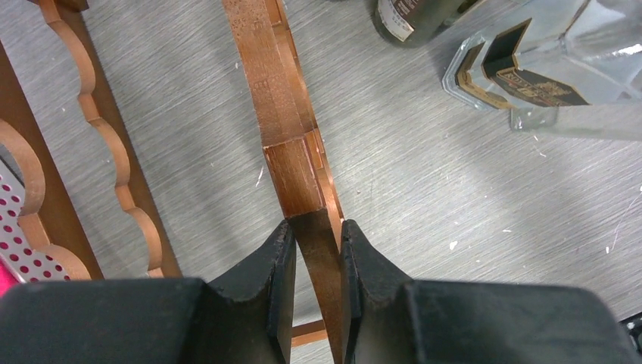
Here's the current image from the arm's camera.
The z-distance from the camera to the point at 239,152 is 37.1cm.
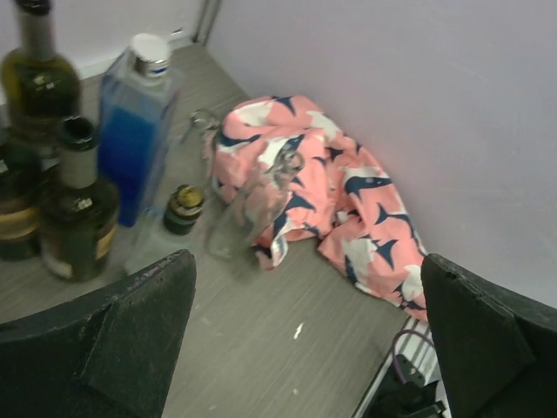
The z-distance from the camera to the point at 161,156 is 45.3cm.
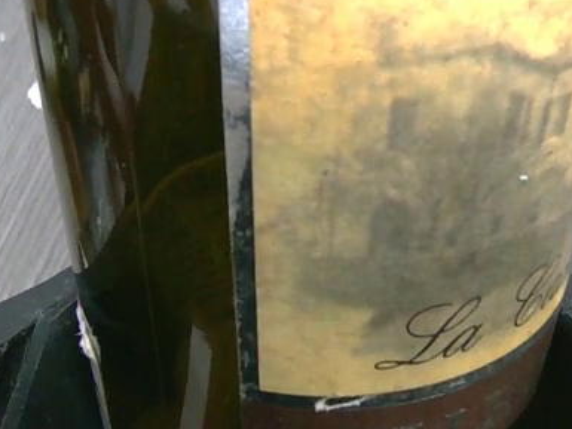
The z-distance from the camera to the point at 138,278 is 7.2cm.
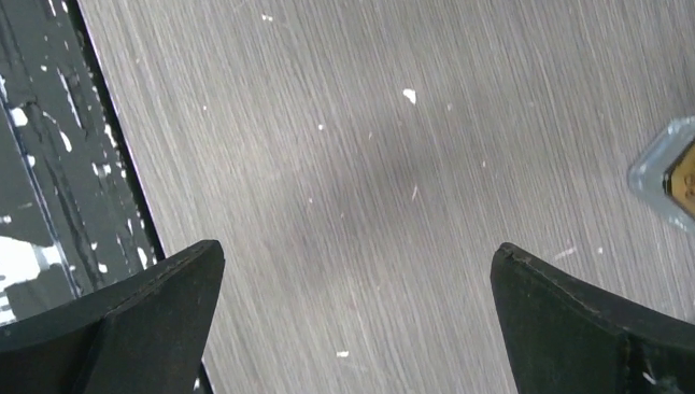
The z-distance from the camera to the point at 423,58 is 30.5cm.
